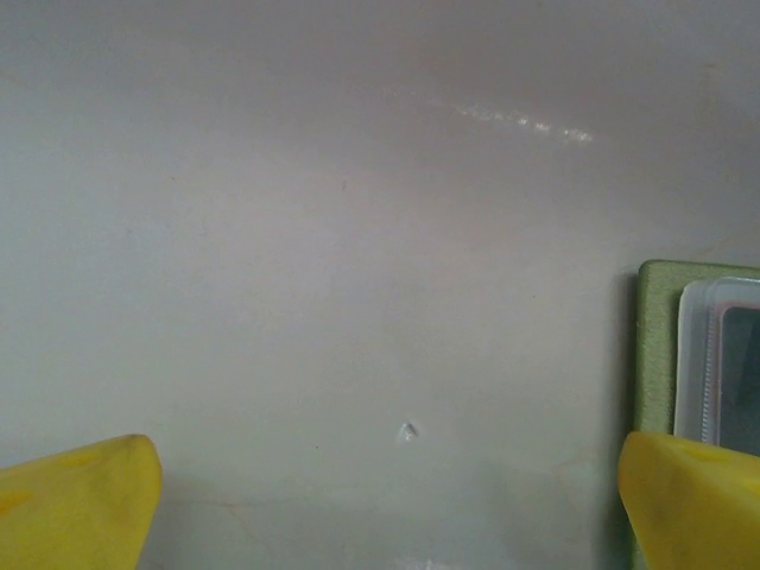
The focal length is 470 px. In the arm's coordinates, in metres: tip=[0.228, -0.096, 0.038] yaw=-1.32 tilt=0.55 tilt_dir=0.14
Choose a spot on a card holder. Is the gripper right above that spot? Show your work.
Card holder: pixel (654, 346)
Going straight down, the gripper lands at: (381, 429)
Error right in the image ~ 0.070 m
Error up in the image ~ 0.021 m
Image right, in the arm's axes = (cos(yaw), sin(yaw)) = (cos(-1.32), sin(-1.32)) = (0.248, -0.969)
Image up, in the arm's axes = (-sin(yaw), cos(yaw)) = (0.969, 0.248)
Move = error right * image right + error up * image up = 0.070 * (0.248, -0.969) + 0.021 * (0.969, 0.248) = (0.038, -0.063) m
Target = tip + move = (0.228, -0.096) + (0.038, -0.063) = (0.266, -0.159) m
Length of the move = sqrt(0.038**2 + (-0.063)**2) = 0.074 m
Lined up (within 0.02 m)? 0.074 >= 0.02, so no
